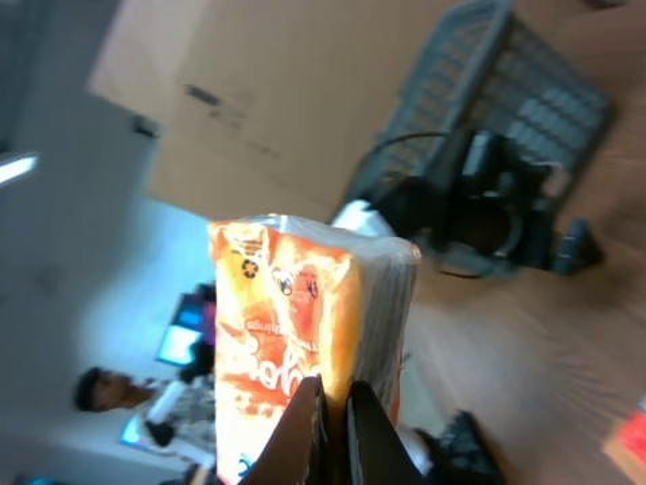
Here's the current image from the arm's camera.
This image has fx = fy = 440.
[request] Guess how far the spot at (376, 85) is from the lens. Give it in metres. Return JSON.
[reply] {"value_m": 0.915}
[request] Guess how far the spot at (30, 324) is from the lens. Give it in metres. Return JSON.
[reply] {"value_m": 3.852}
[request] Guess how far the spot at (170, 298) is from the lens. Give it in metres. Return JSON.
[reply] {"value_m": 3.930}
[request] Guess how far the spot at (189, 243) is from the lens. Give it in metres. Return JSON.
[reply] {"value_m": 3.809}
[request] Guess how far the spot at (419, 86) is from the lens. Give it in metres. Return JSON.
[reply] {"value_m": 0.819}
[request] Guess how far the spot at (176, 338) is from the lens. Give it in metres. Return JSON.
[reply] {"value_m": 3.852}
